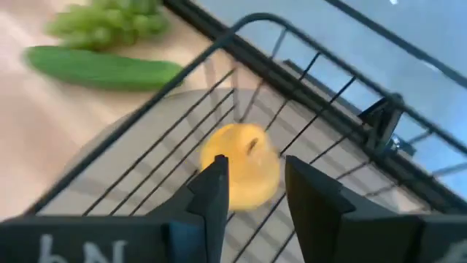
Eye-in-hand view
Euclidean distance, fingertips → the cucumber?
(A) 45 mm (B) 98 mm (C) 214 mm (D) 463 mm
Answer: C
